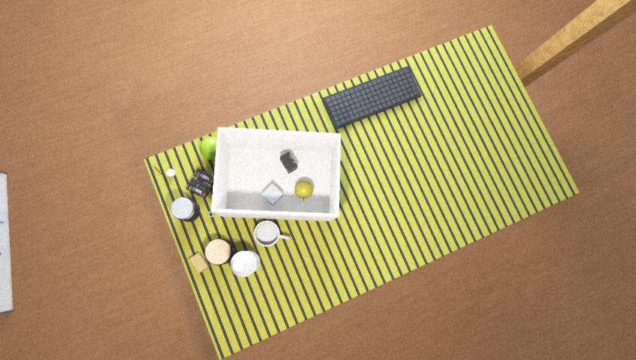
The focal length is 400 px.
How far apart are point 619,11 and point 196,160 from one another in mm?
1499

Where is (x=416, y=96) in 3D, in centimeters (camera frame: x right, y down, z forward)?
(37.4, -31.7, 152.2)

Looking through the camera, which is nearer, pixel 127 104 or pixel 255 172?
pixel 255 172

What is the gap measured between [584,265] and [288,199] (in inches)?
80.26

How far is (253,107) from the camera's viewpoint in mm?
2452

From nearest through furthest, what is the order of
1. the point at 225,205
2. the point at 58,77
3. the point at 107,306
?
the point at 225,205, the point at 107,306, the point at 58,77

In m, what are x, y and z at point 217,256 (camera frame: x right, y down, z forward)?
(-0.321, 0.244, 1.287)

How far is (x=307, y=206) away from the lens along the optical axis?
4.705 ft

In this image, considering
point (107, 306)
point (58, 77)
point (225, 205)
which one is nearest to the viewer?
point (225, 205)

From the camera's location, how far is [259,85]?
8.130ft

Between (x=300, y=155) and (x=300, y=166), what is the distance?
4.2 centimetres

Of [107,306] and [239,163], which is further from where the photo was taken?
[107,306]

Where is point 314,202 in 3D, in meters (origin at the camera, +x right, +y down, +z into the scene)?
(-0.012, 0.079, 1.438)

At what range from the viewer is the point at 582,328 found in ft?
7.765

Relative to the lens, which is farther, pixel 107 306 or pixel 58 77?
pixel 58 77

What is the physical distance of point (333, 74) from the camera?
2.524 m

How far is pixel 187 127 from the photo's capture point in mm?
2401

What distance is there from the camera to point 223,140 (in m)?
1.306

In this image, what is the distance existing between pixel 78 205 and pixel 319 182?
1.607 metres

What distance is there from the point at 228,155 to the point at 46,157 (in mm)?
1543

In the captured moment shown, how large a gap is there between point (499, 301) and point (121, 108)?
2.507 m

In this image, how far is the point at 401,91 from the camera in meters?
1.518

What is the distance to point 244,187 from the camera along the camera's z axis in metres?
1.429
